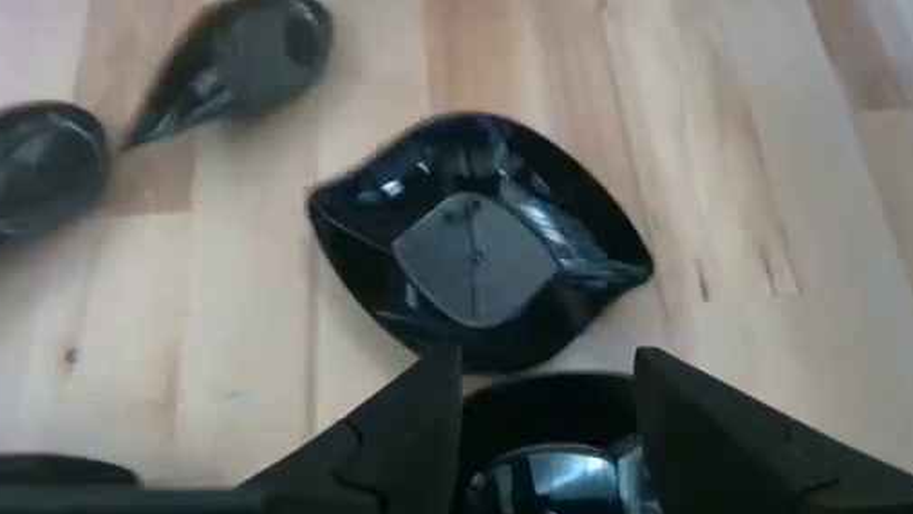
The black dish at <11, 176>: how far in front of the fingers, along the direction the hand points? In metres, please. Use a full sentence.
Ignoring sideways offset, the black dish at <11, 176> is ahead of the fingertips along the gripper's axis by 0.099 m.
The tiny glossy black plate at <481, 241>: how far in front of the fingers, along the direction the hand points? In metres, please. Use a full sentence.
Ignoring sideways offset, the tiny glossy black plate at <481, 241> is ahead of the fingertips along the gripper's axis by 0.084 m.
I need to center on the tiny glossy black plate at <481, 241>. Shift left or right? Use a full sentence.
The tiny glossy black plate at <481, 241> is positioned to the gripper's left.
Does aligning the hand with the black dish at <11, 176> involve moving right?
No
